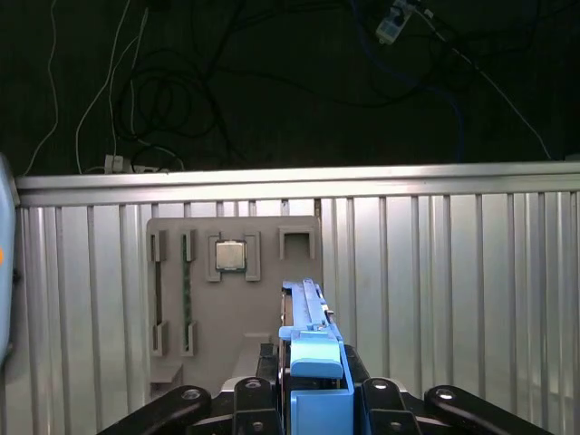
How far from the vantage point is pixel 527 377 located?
0.445 metres

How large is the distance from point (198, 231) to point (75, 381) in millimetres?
246

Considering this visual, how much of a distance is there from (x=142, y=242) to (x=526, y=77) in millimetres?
1447

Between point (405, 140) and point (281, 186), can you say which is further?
point (405, 140)

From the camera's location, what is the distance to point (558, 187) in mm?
441

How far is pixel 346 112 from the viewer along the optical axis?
1.273 metres

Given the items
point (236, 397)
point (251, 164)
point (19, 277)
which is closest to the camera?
point (236, 397)

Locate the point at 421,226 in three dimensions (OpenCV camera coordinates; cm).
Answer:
(16.2, 0.5, 44.1)

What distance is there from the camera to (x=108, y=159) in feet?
4.117

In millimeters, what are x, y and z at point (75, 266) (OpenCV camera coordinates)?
(-264, 55, 437)

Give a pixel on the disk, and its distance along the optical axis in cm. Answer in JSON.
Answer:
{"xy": [304, 313], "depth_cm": 18.3}

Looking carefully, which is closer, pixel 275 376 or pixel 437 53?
pixel 275 376

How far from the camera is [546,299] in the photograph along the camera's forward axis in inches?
17.48

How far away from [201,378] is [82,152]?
1.144 metres

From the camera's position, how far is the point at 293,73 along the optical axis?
1263 millimetres

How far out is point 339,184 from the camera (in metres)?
0.439

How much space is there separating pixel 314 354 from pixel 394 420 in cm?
4.1

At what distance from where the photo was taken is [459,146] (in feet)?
4.221
